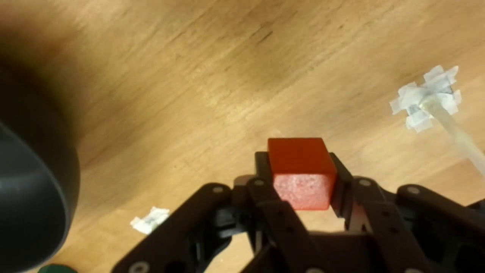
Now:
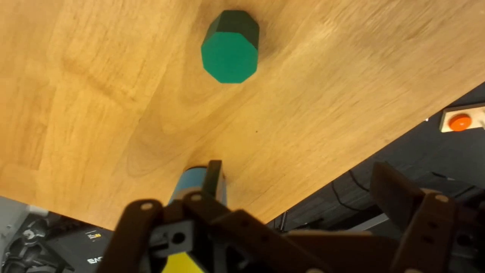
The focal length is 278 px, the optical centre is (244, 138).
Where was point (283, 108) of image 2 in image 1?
out of view
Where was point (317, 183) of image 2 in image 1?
out of view
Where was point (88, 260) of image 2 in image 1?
out of view
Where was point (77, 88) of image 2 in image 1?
out of view
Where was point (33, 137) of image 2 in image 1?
out of view
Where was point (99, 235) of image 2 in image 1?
out of view
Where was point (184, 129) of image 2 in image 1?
out of view
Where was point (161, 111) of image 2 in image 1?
out of view
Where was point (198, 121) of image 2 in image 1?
out of view
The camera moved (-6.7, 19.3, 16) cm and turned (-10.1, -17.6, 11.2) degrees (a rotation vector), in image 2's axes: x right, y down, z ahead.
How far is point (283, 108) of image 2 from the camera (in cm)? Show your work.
In image 1: out of view, so can't triangulate
Depth by eye ≈ 25.6 cm
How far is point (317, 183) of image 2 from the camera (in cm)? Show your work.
In image 1: out of view, so can't triangulate
Depth by eye ≈ 33.0 cm
